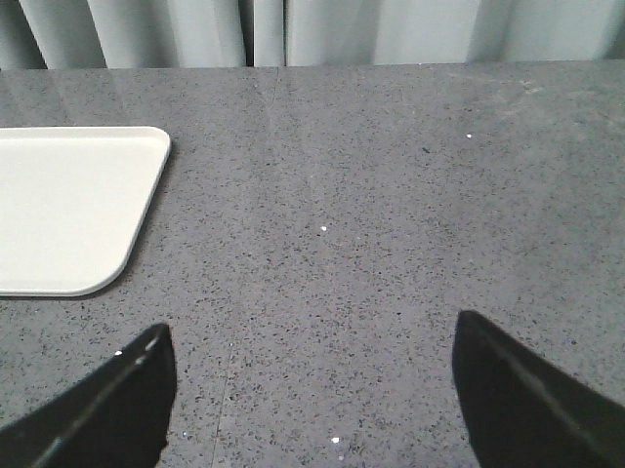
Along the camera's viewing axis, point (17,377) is 32.6cm out.
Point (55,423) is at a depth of 7.4cm.
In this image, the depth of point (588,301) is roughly 34.8cm.
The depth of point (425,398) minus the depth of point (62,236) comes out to -11.8cm.
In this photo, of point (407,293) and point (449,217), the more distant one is point (449,217).
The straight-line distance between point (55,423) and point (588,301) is 36.3cm.
